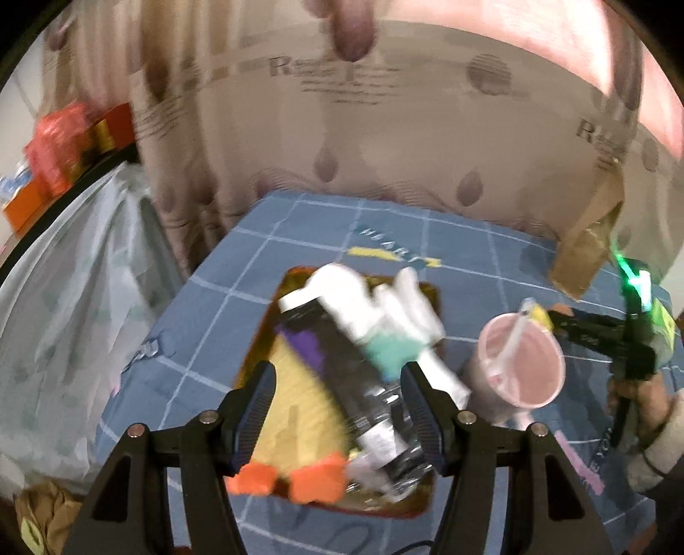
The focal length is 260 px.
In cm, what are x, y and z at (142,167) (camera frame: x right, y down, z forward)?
(-55.8, -36.4, 53.4)

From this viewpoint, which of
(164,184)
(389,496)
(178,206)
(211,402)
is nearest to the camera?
(389,496)

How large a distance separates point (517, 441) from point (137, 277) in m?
0.767

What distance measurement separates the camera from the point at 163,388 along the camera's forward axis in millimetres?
248

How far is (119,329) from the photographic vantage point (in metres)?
0.517

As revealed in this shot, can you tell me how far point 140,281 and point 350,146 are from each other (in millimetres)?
616

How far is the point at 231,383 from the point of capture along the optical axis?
262 mm

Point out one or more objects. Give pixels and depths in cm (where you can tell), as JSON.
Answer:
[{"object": "tray", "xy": [429, 294]}, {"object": "teal pom", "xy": [391, 349], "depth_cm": 20.6}, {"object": "black packet", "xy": [364, 397], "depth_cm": 16.3}, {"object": "yellow duck plush", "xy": [299, 392], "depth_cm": 18.3}]

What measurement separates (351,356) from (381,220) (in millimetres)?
332

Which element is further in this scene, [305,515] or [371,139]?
[371,139]

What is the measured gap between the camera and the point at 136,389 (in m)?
0.239

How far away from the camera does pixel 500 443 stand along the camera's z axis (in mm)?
62

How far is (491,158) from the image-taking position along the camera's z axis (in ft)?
1.213

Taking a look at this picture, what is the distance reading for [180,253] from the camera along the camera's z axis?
0.608 meters

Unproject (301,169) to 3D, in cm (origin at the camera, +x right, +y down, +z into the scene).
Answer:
(-7.4, -26.0, 50.0)

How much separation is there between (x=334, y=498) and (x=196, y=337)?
25.2 centimetres

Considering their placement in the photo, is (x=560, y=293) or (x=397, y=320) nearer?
(x=397, y=320)

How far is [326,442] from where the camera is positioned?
159 millimetres
